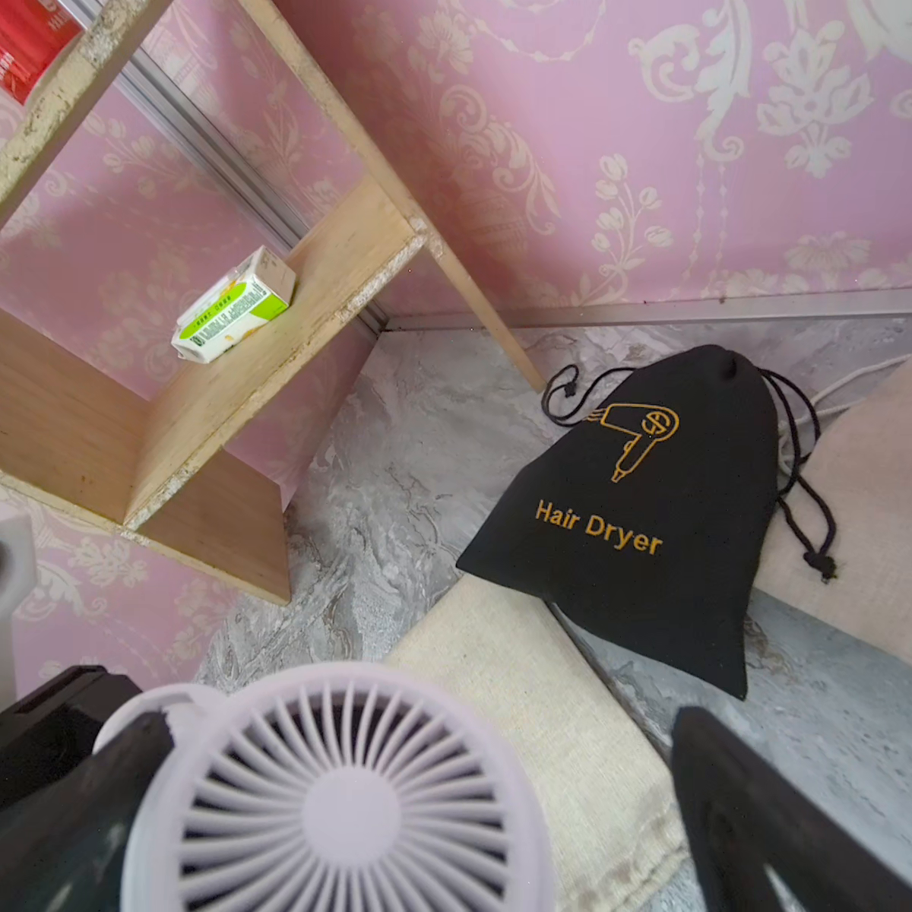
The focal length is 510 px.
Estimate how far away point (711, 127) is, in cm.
35.5
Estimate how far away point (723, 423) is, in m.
0.344
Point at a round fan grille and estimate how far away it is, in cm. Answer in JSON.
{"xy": [345, 796], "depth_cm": 8.0}
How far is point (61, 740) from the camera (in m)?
0.171
